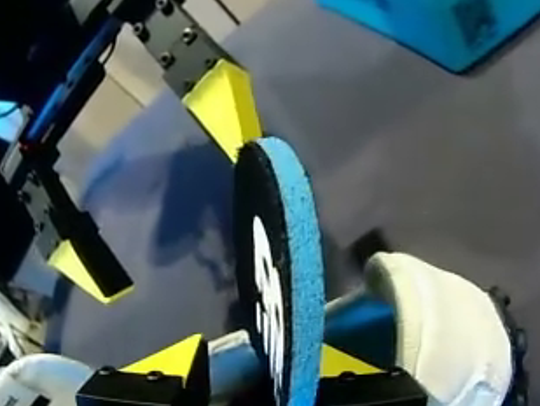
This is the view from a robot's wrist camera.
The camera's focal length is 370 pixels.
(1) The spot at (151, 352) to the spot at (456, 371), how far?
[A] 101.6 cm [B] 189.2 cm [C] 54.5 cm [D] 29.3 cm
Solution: D
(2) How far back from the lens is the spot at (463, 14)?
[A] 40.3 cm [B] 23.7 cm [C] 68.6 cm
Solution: B
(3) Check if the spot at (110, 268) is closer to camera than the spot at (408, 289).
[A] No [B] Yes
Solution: A
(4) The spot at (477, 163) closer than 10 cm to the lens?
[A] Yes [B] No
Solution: B
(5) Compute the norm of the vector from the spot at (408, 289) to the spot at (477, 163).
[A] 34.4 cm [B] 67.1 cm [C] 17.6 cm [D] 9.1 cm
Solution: C
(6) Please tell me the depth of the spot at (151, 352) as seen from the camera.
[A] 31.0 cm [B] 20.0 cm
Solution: A
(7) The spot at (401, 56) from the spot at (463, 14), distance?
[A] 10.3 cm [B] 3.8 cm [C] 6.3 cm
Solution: A
